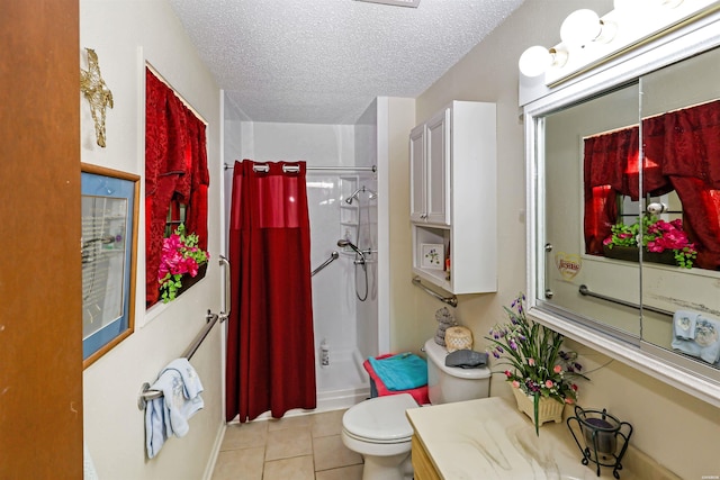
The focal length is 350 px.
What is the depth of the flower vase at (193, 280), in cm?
163.3
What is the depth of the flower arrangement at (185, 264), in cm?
142.7
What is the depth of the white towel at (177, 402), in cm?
127.1
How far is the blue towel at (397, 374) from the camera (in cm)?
233.1
